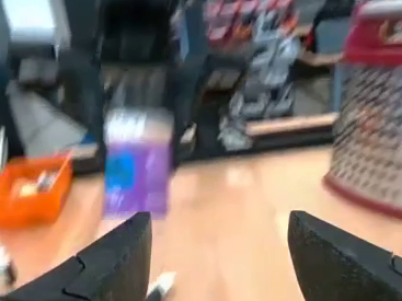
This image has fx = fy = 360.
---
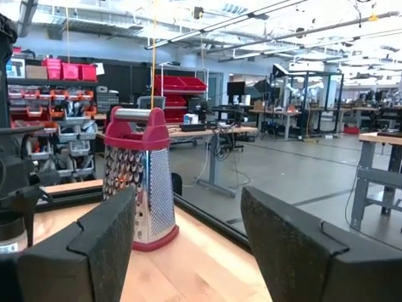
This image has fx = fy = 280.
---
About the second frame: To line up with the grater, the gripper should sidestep left.
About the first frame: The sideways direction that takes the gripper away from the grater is left.
